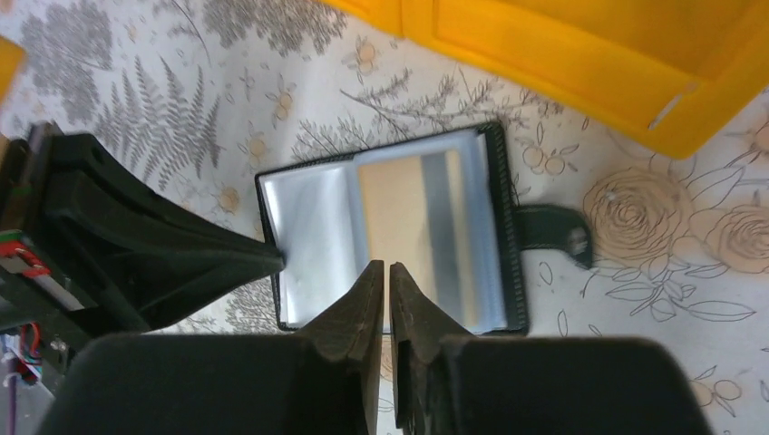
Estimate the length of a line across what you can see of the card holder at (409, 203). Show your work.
Actual size ≈ 17.1 cm
Edges: (286, 263), (581, 216)
Size in the image = √((581 - 286)² + (263 - 216)²) = 299 px
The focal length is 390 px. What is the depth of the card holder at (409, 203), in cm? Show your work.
Distance = focal length · actual size / size in the image = 390 · 17.1 / 299 = 22.3 cm
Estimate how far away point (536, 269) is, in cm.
18.6
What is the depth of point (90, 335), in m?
0.180
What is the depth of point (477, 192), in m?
0.194
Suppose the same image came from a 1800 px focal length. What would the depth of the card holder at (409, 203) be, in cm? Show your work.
Distance = focal length · actual size / size in the image = 1800 · 17.1 / 299 = 102.9 cm
